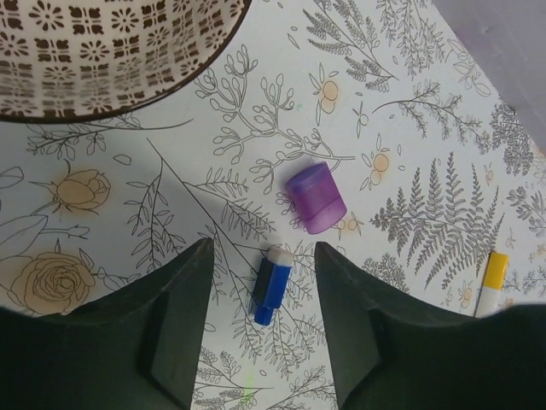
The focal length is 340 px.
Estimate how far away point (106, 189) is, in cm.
13.9
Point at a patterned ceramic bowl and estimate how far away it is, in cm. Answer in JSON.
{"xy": [80, 60], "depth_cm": 11.2}
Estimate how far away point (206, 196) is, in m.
0.160
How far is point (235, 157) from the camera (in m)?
0.164
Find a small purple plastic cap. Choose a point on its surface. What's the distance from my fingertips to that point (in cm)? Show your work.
Where the fingertips would meet: at (263, 248), depth ≈ 14.9 cm
Small purple plastic cap: at (311, 188), depth ≈ 17.3 cm
Forward = object depth − fingertip depth = 17.3 − 14.9 = 2.4 cm
Right of the fingertips ≈ 2.5 cm
Down from the fingertips ≈ -2.8 cm
Straight-line distance = √(forward² + right² + down²) = √(2.4² + 2.5² + (-2.8)²) = 4.5 cm
